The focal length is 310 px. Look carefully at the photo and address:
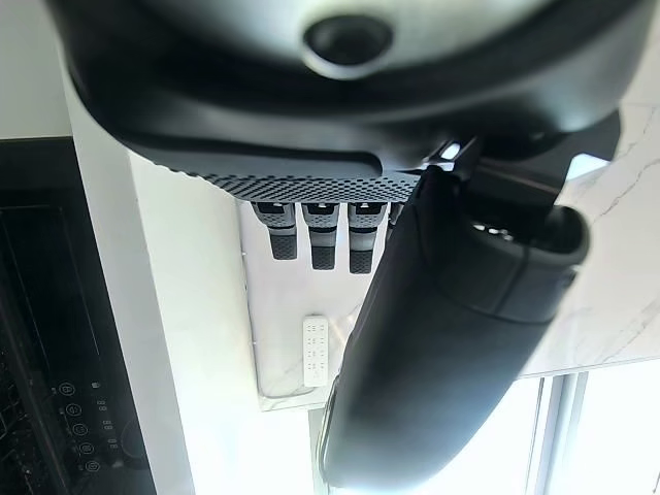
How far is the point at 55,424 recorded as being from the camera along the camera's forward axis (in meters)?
0.283

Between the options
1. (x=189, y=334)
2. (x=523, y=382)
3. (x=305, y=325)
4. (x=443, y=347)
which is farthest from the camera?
(x=523, y=382)

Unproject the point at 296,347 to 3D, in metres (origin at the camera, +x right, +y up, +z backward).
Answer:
(-0.130, -0.223, -0.813)

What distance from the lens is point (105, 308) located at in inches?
9.32

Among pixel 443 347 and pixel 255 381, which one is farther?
pixel 255 381

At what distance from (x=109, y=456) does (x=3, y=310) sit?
0.160 metres

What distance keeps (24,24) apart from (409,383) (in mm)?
313

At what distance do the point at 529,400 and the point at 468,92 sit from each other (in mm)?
1276

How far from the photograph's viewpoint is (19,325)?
0.257 m

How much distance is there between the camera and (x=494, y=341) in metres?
0.053

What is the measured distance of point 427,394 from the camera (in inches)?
2.41

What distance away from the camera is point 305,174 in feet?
0.240

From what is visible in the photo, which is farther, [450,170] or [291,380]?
[291,380]

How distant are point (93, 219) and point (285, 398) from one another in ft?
2.433

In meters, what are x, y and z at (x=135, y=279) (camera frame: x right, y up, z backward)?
(-0.162, -0.014, -0.241)

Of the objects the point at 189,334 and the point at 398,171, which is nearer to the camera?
the point at 398,171

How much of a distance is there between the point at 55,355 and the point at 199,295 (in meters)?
0.143

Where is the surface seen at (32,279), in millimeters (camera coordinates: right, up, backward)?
(-248, -15, -245)

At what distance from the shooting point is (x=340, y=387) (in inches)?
2.94

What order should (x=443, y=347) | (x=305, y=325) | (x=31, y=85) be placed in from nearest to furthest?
1. (x=443, y=347)
2. (x=31, y=85)
3. (x=305, y=325)

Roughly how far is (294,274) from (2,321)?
20.97 inches

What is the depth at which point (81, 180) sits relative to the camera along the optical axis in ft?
0.705

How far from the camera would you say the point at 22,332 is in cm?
25.8
